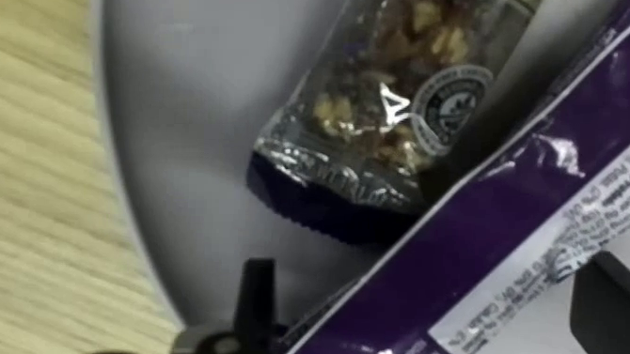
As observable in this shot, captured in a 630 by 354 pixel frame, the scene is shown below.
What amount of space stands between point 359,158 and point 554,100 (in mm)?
42

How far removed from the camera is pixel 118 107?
0.157 m

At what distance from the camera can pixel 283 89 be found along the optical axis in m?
0.162

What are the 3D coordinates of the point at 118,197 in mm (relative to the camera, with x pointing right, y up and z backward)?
(-45, -5, -157)

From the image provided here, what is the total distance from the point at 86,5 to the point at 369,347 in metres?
0.102

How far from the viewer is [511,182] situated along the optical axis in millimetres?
140

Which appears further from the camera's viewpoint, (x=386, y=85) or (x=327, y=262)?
(x=327, y=262)

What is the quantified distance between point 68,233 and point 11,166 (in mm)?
22

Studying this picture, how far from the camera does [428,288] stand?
5.67 inches

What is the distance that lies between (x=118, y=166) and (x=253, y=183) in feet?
0.103

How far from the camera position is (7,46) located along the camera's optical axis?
16.3 cm

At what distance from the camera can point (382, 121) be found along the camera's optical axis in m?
0.146

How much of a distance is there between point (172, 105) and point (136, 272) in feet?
0.161

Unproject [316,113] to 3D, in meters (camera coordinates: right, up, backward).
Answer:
(0.000, 0.014, -0.150)

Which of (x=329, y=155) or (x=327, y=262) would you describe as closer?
(x=329, y=155)

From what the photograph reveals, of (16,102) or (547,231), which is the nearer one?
(547,231)

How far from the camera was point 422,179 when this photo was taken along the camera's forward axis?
0.493ft

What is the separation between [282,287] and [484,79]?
0.237ft

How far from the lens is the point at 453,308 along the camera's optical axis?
0.142 metres

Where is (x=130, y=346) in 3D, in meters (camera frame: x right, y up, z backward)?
(-0.051, -0.047, -0.188)

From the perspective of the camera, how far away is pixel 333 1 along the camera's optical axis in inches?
6.18
